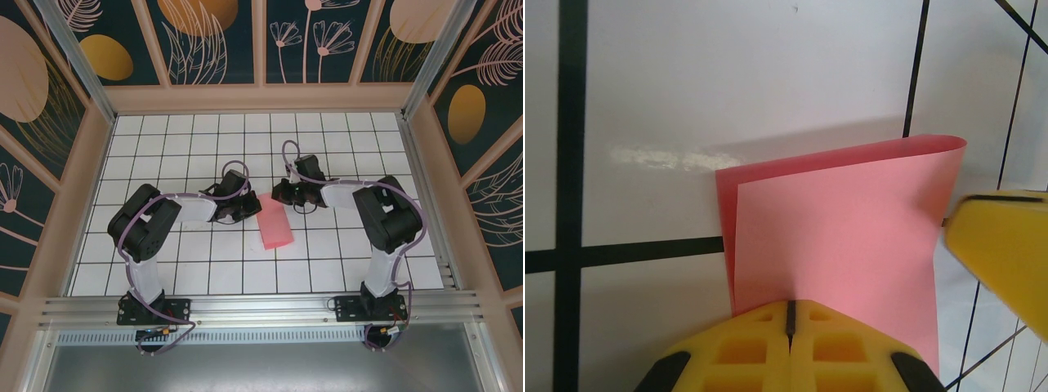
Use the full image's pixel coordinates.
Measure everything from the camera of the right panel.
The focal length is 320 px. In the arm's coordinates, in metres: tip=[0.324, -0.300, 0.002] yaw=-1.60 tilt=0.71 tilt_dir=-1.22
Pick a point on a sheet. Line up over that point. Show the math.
Sheet: at (844, 238)
Going straight down, the gripper lands at: (788, 314)
Offset right in the picture ≈ 0.016 m
Offset up in the picture ≈ 0.021 m
Picture right, in the arm's axes = (cos(yaw), sin(yaw)) = (cos(-1.60), sin(-1.60)) = (-0.029, -1.000)
Picture up, in the arm's axes = (-sin(yaw), cos(yaw)) = (1.000, -0.029)
Move = offset right · picture right + offset up · picture up = 0.016 · (-0.029, -1.000) + 0.021 · (1.000, -0.029) = (0.021, -0.017) m
New position = tip + move = (0.324, -0.300) + (0.021, -0.017) = (0.345, -0.317) m
Length of the move = √(0.021² + (-0.017)²) = 0.027 m
Lined up before the move (within 0.02 m)? 0.027 ≥ 0.02, so no
